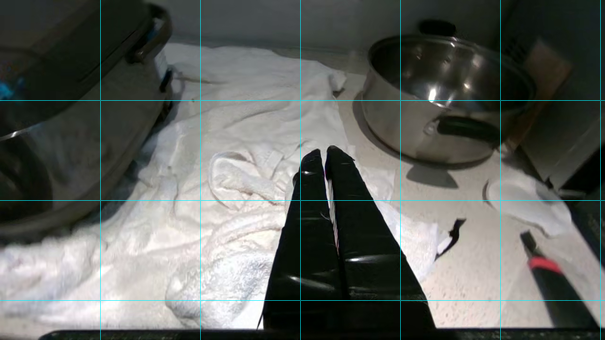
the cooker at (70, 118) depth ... 27.4 centimeters.
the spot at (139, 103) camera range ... 38.2 centimeters.
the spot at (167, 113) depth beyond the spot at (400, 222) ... 11.5 centimeters.
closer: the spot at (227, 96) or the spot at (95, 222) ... The spot at (95, 222).
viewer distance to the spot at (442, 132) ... 37.7 centimeters.
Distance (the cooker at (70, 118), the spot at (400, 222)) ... 35.5 centimeters.
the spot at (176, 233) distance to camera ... 34.2 centimeters.
